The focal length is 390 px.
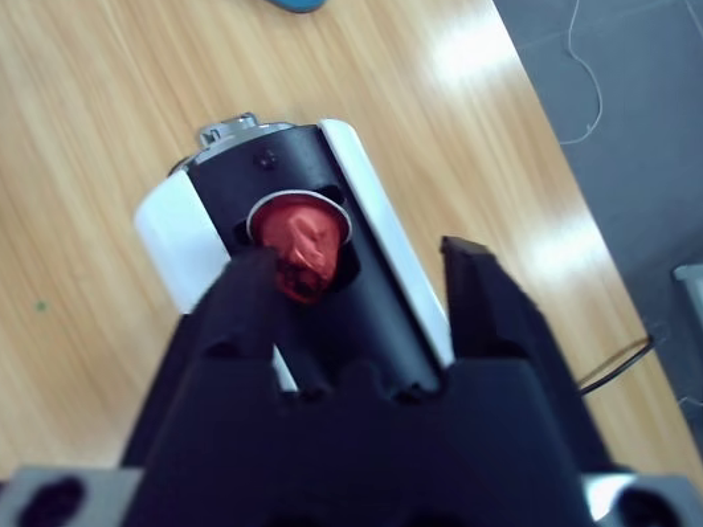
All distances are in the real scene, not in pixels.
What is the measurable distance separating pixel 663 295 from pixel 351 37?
1.709 meters

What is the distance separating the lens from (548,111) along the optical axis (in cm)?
145.1

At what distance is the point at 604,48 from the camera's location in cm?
157.3

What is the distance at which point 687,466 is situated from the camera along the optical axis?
0.452m

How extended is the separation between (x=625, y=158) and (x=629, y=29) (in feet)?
1.924

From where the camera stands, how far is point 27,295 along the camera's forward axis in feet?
0.966

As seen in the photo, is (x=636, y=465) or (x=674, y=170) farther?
(x=674, y=170)

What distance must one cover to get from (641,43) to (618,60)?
182 mm

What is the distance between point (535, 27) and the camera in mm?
1478

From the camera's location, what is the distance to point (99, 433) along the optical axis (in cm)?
29.7

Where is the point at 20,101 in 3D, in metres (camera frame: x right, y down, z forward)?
(-0.258, -0.126, 0.307)

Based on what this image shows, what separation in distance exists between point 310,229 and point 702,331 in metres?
2.060

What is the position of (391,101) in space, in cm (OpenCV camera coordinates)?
(4.0, -16.4, 40.0)

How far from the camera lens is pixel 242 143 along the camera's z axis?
131 mm

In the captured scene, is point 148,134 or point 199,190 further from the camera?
point 148,134

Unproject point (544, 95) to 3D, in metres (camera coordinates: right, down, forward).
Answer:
(0.720, -0.624, 1.455)

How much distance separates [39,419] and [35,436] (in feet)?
0.041

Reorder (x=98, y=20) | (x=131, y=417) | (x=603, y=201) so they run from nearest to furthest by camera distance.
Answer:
(x=131, y=417)
(x=98, y=20)
(x=603, y=201)

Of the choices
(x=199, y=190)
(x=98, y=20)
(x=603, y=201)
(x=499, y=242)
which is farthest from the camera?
(x=603, y=201)

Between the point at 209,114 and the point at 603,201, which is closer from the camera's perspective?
the point at 209,114

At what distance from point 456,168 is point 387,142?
8.0 cm

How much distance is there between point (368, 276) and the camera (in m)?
0.142

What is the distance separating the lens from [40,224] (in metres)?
0.302
